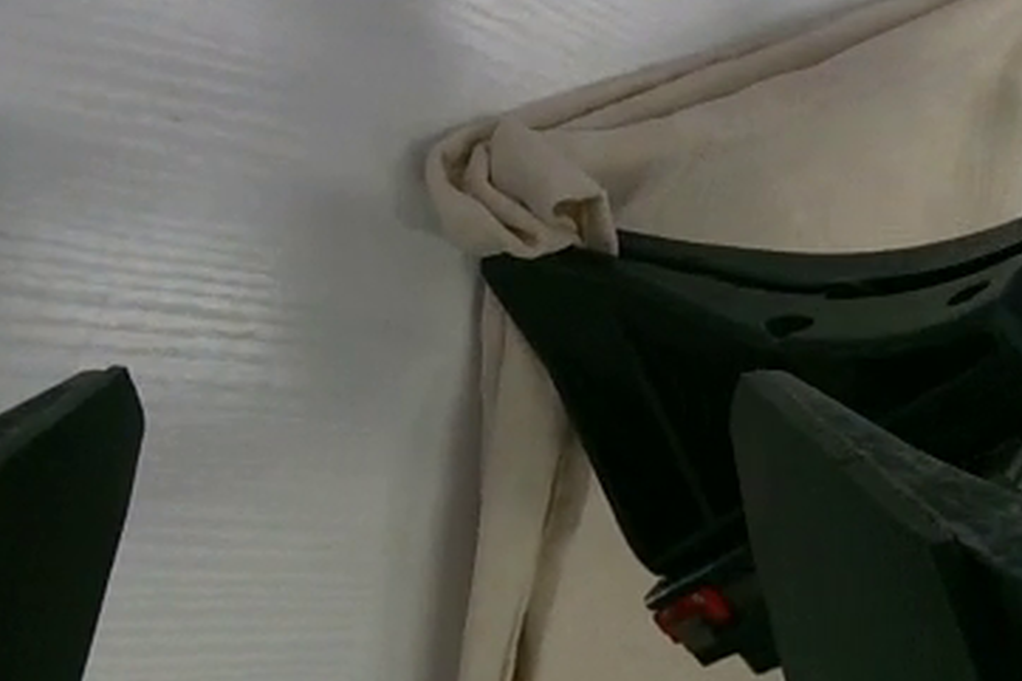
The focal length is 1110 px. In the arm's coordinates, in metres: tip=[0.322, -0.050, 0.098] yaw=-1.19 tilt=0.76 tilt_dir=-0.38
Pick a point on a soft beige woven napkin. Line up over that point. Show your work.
Soft beige woven napkin: pixel (859, 131)
Where the gripper would land: (199, 216)
Gap right in the image ≈ 0.199 m
Gap up in the image ≈ -0.011 m (as if seen from straight overhead; perspective puts the point's pixel above the landing spot)
Image right, in the arm's axes = (cos(yaw), sin(yaw)) = (cos(-1.19), sin(-1.19)) = (0.372, -0.928)
Image up, in the arm's axes = (-sin(yaw), cos(yaw)) = (0.928, 0.372)
Move = gap right * image right + gap up * image up = 0.199 * (0.372, -0.928) + (-0.011) * (0.928, 0.372) = (0.064, -0.189) m
New position = tip + move = (0.322, -0.050) + (0.064, -0.189) = (0.386, -0.239) m
Distance to move = sqrt(0.064^2 + (-0.189)^2) = 0.200 m
Already lined up (within 0.02 m)? 0.200 >= 0.02, so no
